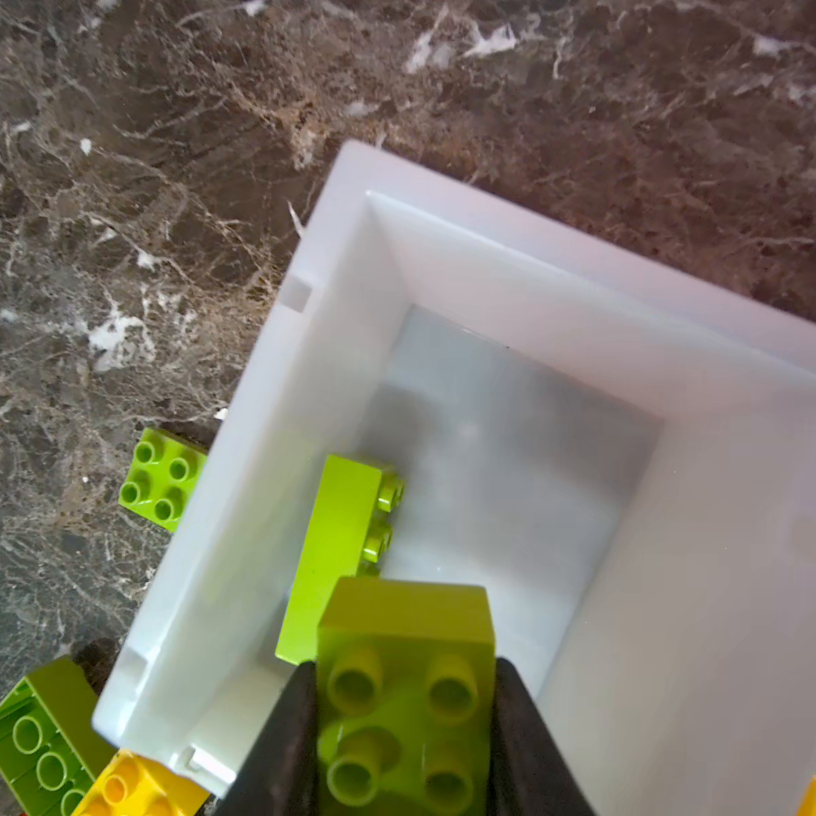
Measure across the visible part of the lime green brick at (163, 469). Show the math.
True size ≈ 3.3 cm
Edge pixels: (143, 516), (178, 438)
Apparent size = √((178 - 143)² + (516 - 438)²) = 85 px
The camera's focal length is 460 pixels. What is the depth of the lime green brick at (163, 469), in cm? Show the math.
Depth = focal length × true size / apparent size = 460 × 3.3 / 85 = 17.9 cm
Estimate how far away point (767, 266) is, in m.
0.157
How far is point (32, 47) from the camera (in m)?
0.215
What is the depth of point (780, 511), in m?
0.085
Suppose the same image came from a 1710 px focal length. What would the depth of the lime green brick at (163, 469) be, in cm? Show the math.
Depth = focal length × true size / apparent size = 1710 × 3.3 / 85 = 66.4 cm
